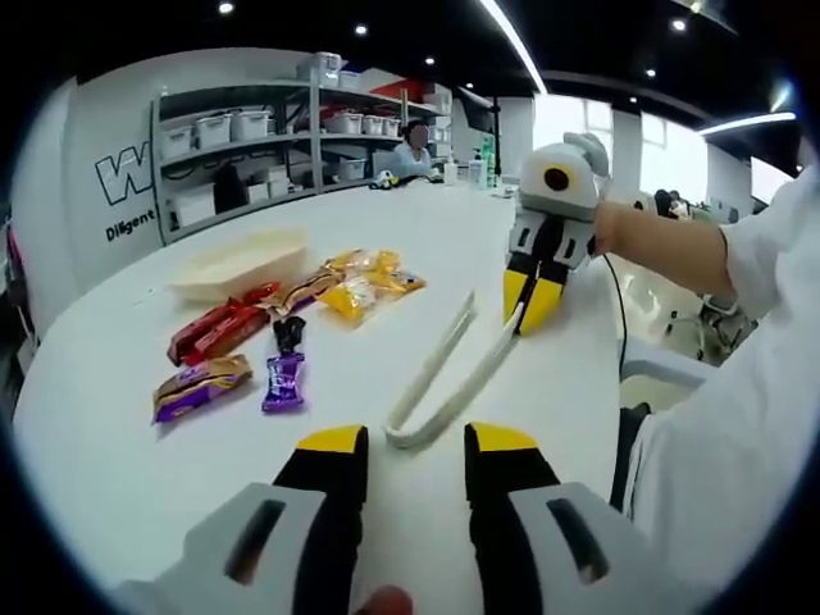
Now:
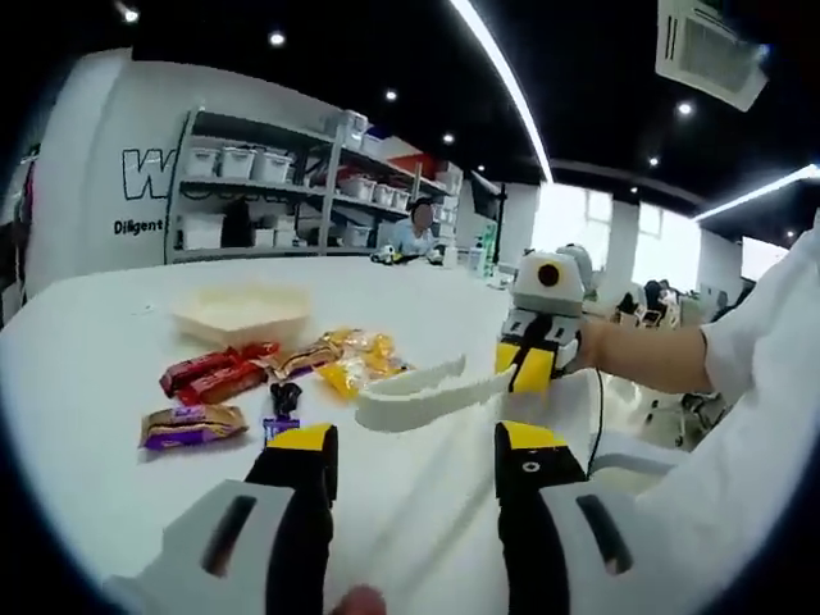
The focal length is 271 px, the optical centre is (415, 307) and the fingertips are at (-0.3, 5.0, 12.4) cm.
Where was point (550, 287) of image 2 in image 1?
[559, 191]
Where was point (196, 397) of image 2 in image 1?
[200, 356]
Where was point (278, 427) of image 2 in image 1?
[282, 365]
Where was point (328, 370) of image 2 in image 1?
[331, 295]
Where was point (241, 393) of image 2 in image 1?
[245, 341]
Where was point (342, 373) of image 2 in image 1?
[346, 295]
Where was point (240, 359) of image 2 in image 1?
[241, 306]
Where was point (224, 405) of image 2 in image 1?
[229, 356]
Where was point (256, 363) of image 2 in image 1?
[258, 307]
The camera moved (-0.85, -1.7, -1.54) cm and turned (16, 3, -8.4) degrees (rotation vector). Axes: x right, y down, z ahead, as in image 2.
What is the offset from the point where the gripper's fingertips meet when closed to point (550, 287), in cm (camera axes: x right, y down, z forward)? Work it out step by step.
Same point in image 1: (559, 191)
Lens distortion: too large to triangulate
Estimated depth ≈ 25.1 cm
Right of the camera ≈ 13.7 cm
Down from the camera ≈ -2.0 cm
From the fingertips = (right, down, depth) − fingertips = (13.7, -2.0, 25.1) − (-0.3, 5.0, 12.4) = (14.0, -7.0, 12.7) cm
Would the fingertips close on that exact spot? no
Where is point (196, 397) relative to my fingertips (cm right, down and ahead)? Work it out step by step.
Same point in image 1: (200, 356)
Lens distortion: too large to triangulate
Estimated depth ≈ 14.8 cm
Right of the camera ≈ -16.8 cm
Down from the camera ≈ 7.0 cm
From the fingertips = (right, down, depth) − fingertips = (-16.8, 7.0, 14.8) − (-0.3, 5.0, 12.4) = (-16.5, 2.0, 2.4) cm
Would the fingertips close on that exact spot? no
